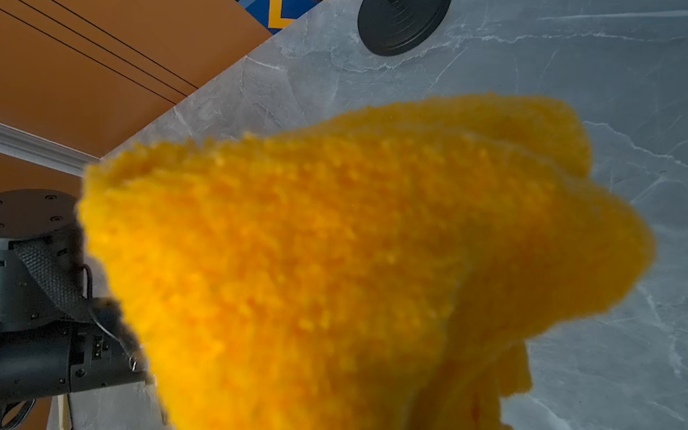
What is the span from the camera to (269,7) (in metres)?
0.54

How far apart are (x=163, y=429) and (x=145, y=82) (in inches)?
21.26

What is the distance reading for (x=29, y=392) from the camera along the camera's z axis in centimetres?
23.5

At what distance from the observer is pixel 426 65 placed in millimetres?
395

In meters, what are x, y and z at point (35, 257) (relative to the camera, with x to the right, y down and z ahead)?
(-0.179, 0.023, 0.202)

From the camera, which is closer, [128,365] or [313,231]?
[313,231]

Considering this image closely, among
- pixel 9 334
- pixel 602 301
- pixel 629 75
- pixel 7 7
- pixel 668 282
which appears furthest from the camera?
pixel 7 7

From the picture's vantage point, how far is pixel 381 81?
42.4cm

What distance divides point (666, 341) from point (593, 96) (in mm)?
168

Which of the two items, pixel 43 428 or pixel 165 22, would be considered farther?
pixel 43 428

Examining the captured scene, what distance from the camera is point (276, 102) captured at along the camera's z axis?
20.53 inches

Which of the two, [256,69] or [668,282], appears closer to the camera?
[668,282]

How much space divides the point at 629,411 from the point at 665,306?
0.217 feet

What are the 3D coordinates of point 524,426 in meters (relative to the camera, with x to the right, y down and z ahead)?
(0.126, 0.137, 0.289)

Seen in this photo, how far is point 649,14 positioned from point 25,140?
105.2 cm

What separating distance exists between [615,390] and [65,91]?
0.87 meters

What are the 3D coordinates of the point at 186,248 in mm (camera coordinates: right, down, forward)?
(-21, 4, 48)

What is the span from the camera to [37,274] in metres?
0.21

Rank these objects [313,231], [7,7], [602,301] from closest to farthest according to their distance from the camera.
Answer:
[313,231] < [602,301] < [7,7]

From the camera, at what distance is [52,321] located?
23.2cm

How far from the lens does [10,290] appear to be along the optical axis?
0.661 ft

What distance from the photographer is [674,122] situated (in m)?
0.27

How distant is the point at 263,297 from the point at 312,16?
1.811 ft
